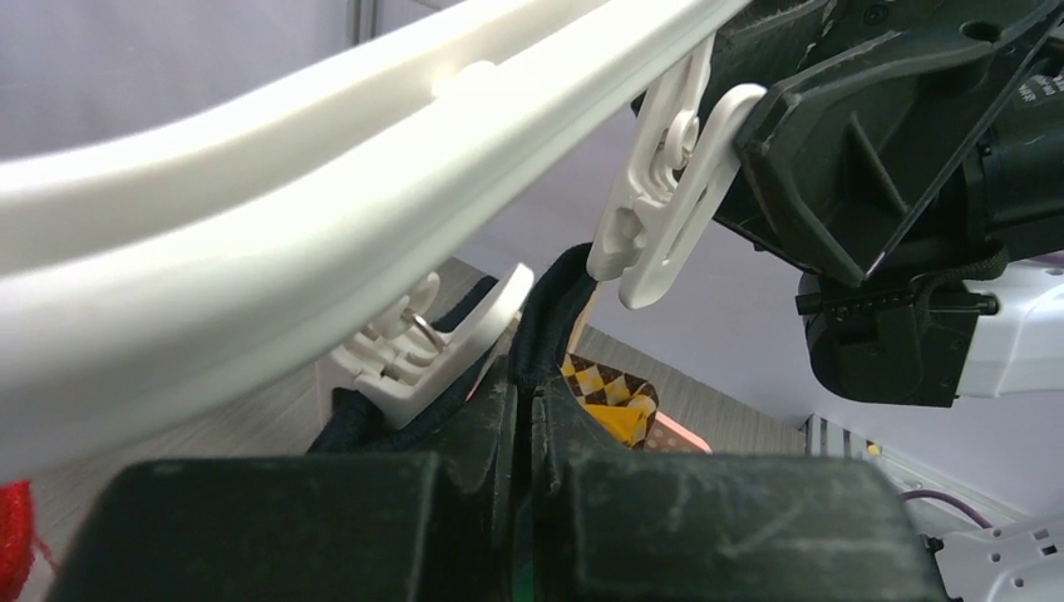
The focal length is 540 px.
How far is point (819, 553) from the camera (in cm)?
3.1
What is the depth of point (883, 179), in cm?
13.6
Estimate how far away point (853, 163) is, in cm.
13.1
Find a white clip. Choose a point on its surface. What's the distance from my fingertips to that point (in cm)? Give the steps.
Where the fingertips would meet: pixel (522, 369), depth ≈ 14.9 cm
White clip: pixel (659, 207), depth ≈ 10.8 cm
Forward = object depth - fingertip depth = 10.8 - 14.9 = -4.1 cm
Right of the fingertips ≈ 2.8 cm
Down from the fingertips ≈ -3.7 cm
Distance = √(forward² + right² + down²) = √((-4.1)² + 2.8² + (-3.7)²) = 6.2 cm
